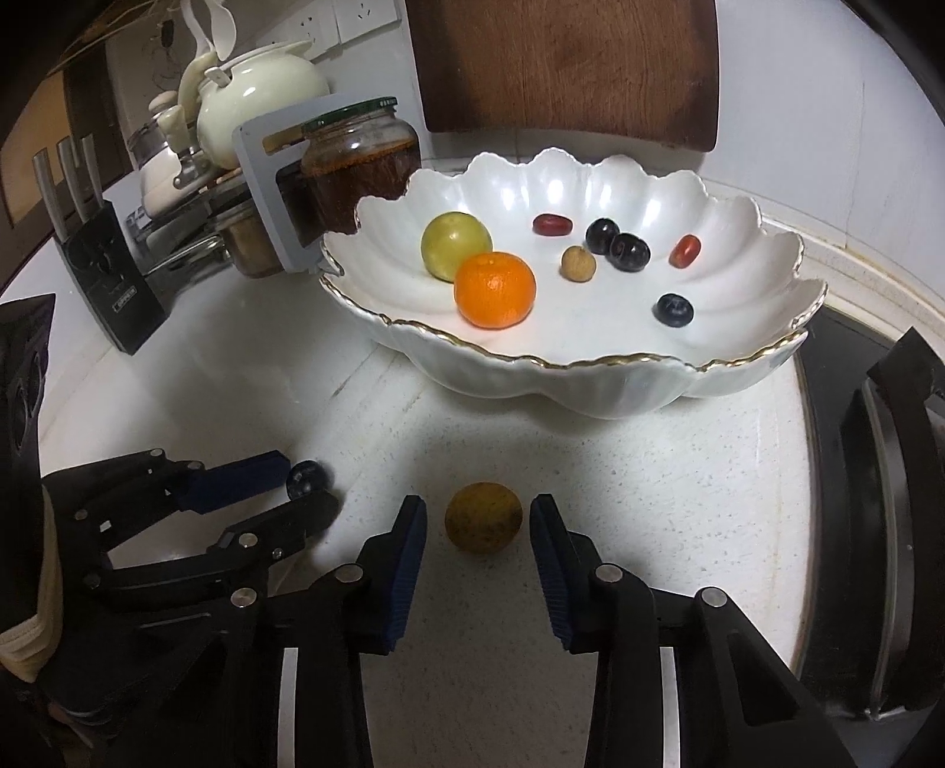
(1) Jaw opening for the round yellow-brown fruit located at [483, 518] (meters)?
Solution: About 0.027 meters.
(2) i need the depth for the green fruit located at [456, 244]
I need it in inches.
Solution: Estimated at 8.4 inches.
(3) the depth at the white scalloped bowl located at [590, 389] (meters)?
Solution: It's roughly 0.104 meters from the lens.
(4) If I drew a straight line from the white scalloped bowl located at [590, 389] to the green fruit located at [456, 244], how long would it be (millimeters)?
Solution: About 153 millimeters apart.
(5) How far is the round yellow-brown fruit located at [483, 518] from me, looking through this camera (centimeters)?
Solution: About 11.8 centimeters.
